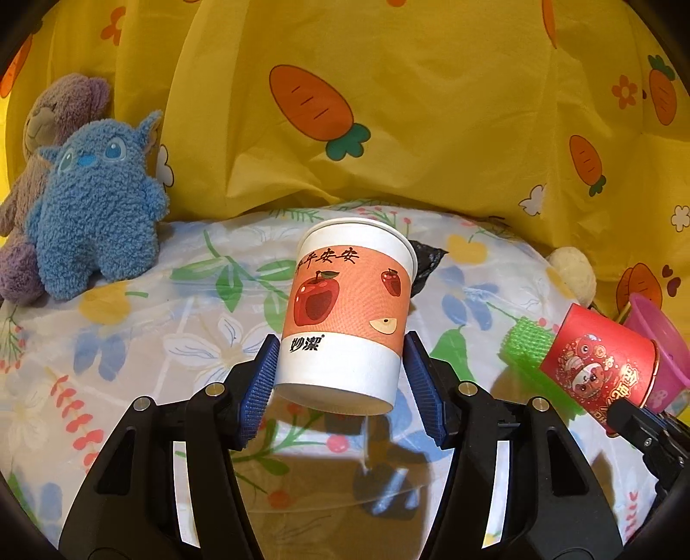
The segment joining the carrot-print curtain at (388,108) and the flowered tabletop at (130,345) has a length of 38.4 cm.
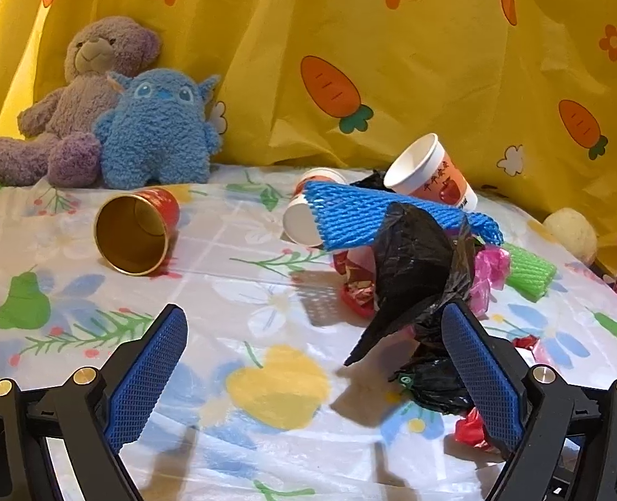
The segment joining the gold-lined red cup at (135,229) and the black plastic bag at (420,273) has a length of 26.1 cm.
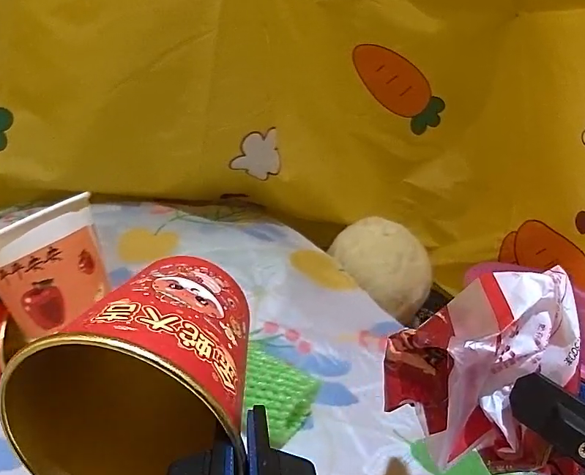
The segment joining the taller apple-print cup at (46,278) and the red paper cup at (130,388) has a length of 8.2 cm.
